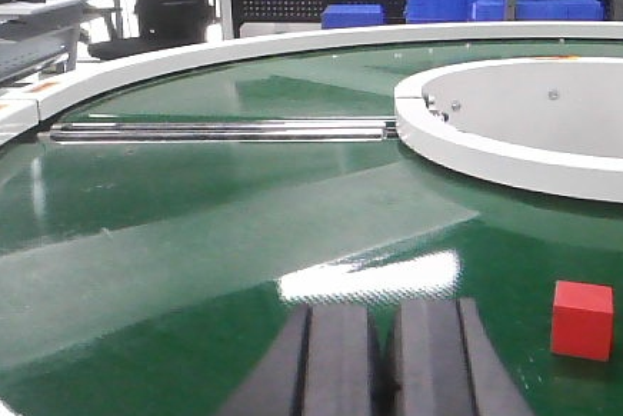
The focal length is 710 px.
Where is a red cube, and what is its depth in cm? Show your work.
Position in the image: (583, 319)
Edges: (578, 358), (587, 284)
Apparent size = √((587 - 578)² + (358 - 284)²) = 75 px
True size ≈ 4.8 cm
Depth = focal length · true size / apparent size = 710 · 4.8 / 75 = 45.4 cm
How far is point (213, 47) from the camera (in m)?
1.41
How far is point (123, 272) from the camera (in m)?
0.57
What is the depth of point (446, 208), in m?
0.69
